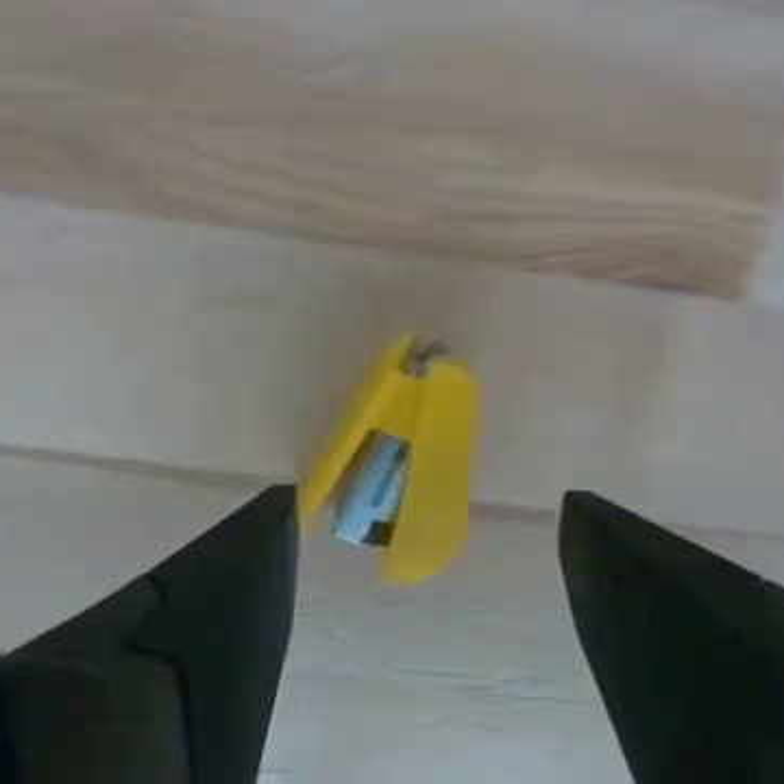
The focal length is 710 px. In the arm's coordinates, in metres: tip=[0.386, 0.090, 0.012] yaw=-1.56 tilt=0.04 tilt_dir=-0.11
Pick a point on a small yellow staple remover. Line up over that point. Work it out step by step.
Small yellow staple remover: pixel (397, 462)
Where the gripper would land: (428, 485)
Error right in the image ≈ -0.005 m
Error up in the image ≈ 0.004 m
Image right, in the arm's axes = (cos(yaw), sin(yaw)) = (cos(-1.56), sin(-1.56)) = (0.011, -1.000)
Image up, in the arm's axes = (-sin(yaw), cos(yaw)) = (1.000, 0.011)
Move = error right * image right + error up * image up = -0.005 * (0.011, -1.000) + 0.004 * (1.000, 0.011) = (0.004, 0.005) m
Target = tip + move = (0.386, 0.090) + (0.004, 0.005) = (0.390, 0.095) m
Distance to move = sqrt(0.004^2 + 0.005^2) = 0.006 m
Already lined up (within 0.02 m)? 0.006 < 0.02, so yes
